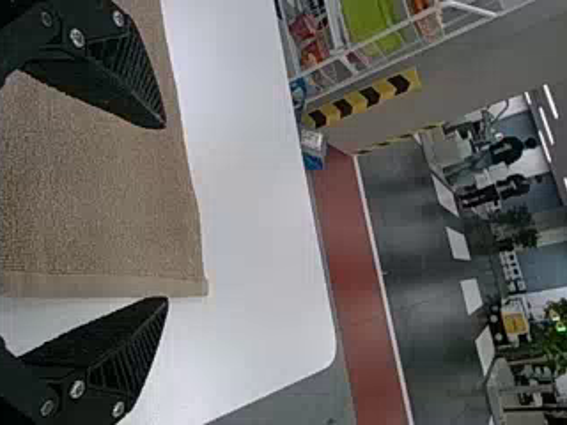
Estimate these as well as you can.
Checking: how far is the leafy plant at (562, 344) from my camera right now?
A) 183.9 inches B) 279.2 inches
B

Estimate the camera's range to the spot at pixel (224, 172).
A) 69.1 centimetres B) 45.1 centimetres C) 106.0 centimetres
B

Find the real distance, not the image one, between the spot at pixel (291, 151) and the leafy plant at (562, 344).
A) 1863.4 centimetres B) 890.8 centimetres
B

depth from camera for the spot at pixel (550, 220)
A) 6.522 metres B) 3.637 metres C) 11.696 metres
C

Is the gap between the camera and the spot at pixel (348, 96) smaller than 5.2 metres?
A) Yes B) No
A

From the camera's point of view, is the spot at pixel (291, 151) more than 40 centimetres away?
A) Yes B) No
A

